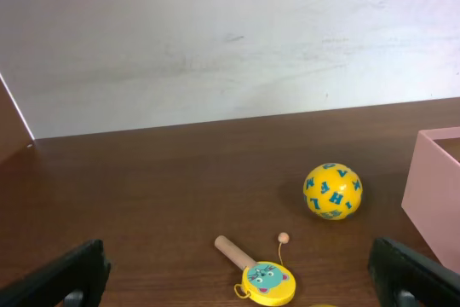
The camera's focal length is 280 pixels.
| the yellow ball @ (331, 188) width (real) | 2.6 inches. |
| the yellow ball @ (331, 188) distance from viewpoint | 12.4 inches. |
